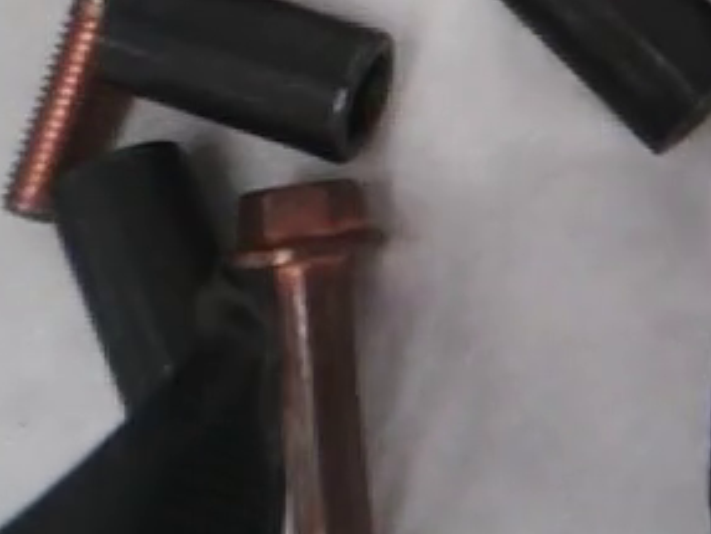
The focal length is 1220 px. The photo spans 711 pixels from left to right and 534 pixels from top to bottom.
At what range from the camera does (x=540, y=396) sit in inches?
6.39

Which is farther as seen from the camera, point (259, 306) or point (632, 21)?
point (259, 306)

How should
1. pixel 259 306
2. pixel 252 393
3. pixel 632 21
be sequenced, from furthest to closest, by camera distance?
pixel 259 306 > pixel 632 21 > pixel 252 393

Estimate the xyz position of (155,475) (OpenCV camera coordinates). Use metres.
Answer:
(-0.014, 0.014, 0.092)

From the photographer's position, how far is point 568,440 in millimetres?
161

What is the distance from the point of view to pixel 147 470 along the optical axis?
93mm

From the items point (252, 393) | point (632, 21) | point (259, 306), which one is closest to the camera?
point (252, 393)

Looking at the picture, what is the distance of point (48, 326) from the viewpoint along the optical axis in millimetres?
180

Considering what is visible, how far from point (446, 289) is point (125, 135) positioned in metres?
0.05

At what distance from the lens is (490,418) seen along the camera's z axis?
6.46 inches

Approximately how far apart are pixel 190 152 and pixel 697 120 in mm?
70

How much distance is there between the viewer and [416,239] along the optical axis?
0.17m

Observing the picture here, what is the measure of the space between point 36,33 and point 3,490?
0.209 feet

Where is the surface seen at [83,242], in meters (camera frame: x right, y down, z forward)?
(-0.034, -0.004, 0.162)

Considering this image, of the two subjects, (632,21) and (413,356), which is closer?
(632,21)

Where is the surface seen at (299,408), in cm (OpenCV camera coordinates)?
(-0.7, 1.8, 16.0)

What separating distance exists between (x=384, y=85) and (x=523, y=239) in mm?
28

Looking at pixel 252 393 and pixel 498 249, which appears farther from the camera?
pixel 498 249

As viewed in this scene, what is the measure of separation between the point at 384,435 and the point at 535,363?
2.2cm

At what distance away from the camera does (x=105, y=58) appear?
163mm

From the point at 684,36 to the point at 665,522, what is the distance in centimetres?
6.2

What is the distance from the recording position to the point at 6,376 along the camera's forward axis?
181mm

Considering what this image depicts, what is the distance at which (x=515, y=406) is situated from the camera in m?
0.16
